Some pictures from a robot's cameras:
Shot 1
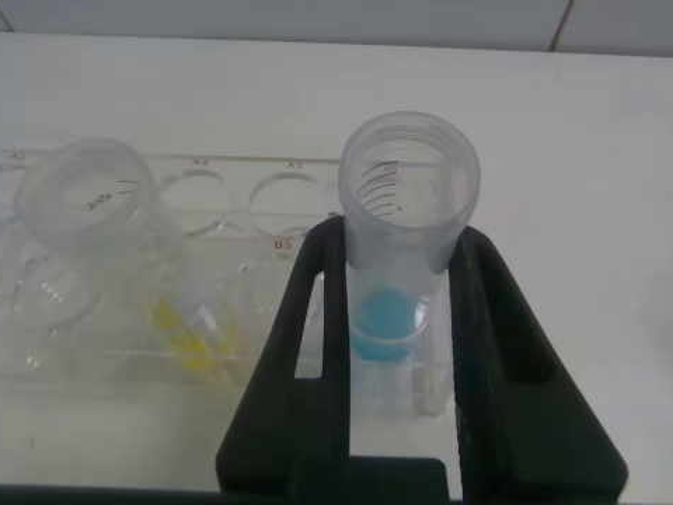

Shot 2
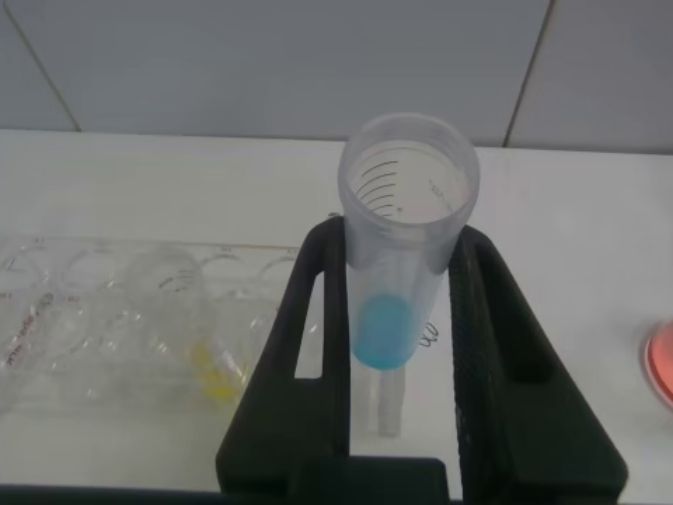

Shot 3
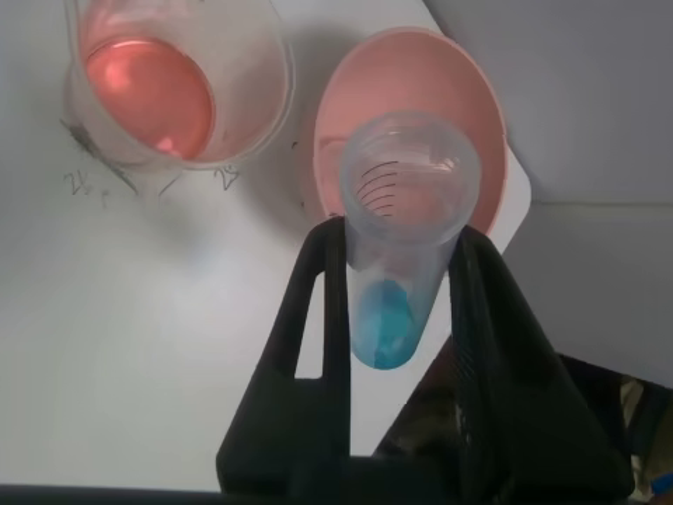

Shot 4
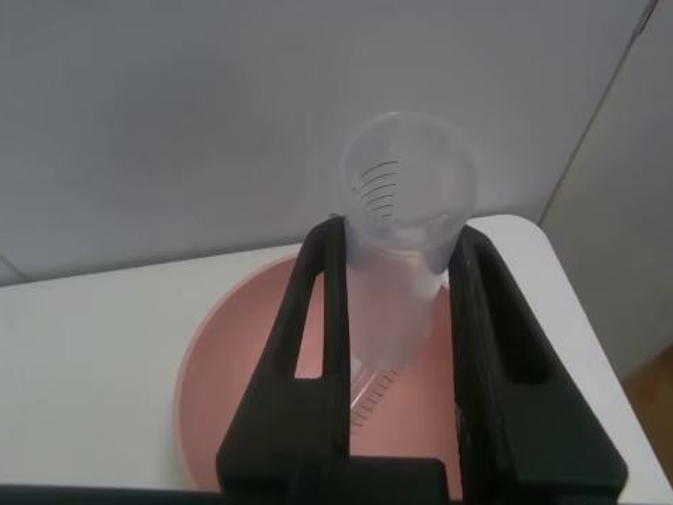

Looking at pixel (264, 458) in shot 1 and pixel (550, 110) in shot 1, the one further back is pixel (550, 110) in shot 1.
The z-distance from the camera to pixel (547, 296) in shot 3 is 24 inches.
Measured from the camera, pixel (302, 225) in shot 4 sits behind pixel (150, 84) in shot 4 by 4 inches.
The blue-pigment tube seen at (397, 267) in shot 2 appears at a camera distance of 4 inches.
